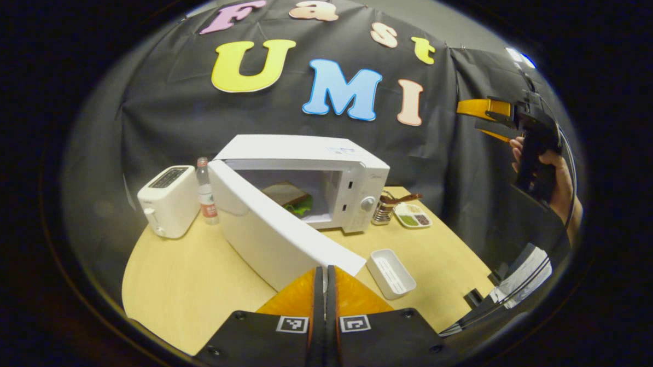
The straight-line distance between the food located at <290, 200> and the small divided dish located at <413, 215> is 519 millimeters.
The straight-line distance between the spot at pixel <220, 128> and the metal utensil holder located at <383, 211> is 740 millimeters.
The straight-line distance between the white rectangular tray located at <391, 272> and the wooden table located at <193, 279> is 525 millimeters.
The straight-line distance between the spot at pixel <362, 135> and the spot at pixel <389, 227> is 506 millimeters.
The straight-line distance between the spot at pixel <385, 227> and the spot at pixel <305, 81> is 749 millimeters.
